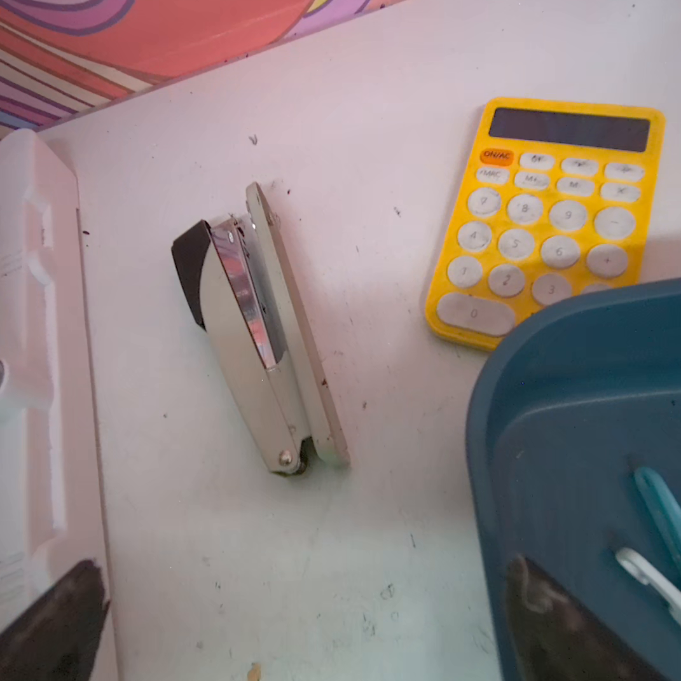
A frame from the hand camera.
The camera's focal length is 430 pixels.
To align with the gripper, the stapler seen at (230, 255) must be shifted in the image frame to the right.
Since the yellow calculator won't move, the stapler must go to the right in the image to meet it.
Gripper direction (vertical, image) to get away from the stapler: down.
